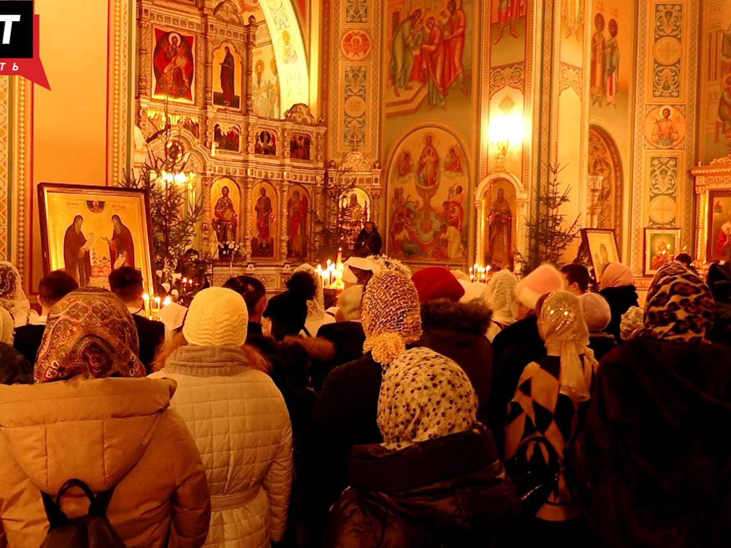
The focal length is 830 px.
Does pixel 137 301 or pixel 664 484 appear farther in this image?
pixel 137 301

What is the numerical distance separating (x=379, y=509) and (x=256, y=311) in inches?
69.3

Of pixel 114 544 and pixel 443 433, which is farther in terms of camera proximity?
pixel 443 433

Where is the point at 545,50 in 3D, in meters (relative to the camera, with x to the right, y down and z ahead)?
(3.56, -4.41, 16.49)

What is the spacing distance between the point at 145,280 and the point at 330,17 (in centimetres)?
1206

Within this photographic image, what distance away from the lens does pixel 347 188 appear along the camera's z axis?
63.2 feet

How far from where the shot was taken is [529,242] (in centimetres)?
1644

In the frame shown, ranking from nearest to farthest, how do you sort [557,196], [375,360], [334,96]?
[375,360], [557,196], [334,96]

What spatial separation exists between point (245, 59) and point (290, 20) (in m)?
1.96

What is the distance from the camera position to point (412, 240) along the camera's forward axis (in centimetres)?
1924

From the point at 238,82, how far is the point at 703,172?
1087cm

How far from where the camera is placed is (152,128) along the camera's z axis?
16.4m

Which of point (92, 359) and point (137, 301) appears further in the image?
point (137, 301)

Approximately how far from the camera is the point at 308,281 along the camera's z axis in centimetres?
498

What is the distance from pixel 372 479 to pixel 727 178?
18788 millimetres

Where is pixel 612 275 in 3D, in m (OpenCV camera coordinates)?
(2.05, 0.01, 6.95)

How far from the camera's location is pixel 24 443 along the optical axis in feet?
6.67

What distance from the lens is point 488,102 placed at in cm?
1758

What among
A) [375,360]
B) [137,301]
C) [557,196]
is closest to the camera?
[375,360]

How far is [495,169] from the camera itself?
682 inches

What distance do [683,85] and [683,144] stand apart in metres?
1.41

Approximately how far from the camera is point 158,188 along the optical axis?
14.2 metres

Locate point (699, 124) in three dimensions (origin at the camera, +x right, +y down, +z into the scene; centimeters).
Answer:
(795, -358, 2004)
